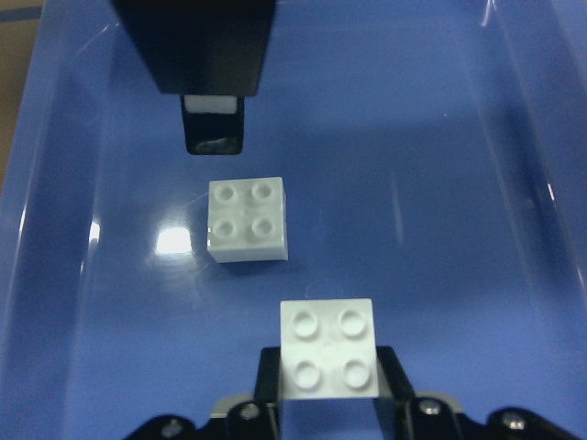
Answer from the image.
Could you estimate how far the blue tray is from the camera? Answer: Approx. 20.1 cm
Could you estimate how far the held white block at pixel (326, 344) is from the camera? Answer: Approx. 14.1 cm
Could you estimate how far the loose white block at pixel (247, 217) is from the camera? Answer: Approx. 17.6 cm
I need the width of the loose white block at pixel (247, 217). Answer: Approx. 3.2 cm
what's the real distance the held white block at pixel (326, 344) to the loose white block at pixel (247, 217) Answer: Approx. 6.2 cm
